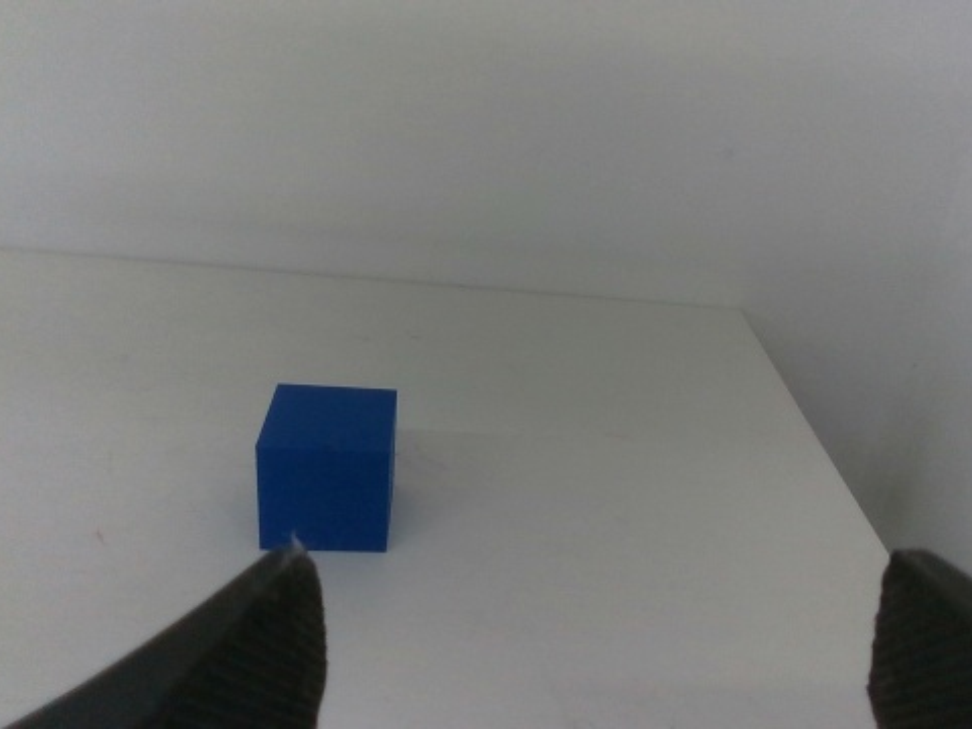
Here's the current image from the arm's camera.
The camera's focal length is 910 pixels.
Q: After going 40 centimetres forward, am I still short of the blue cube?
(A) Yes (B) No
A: (B) No
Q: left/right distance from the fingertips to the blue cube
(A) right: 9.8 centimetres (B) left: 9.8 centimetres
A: (B) left: 9.8 centimetres
